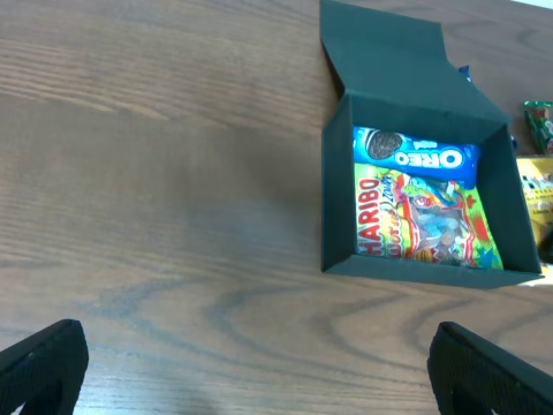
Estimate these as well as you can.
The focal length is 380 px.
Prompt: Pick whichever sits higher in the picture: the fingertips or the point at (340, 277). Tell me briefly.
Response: In the picture, the point at (340, 277) appears higher than the fingertips.

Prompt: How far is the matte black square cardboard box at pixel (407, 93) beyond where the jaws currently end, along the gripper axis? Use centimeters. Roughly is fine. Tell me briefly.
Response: 37 centimeters ahead.

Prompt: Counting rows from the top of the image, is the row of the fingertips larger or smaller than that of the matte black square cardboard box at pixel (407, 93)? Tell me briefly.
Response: The row number is larger for the fingertips.

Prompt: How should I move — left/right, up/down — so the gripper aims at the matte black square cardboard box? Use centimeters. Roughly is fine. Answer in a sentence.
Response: Move 17 centimeters right and 0 centimeters up.

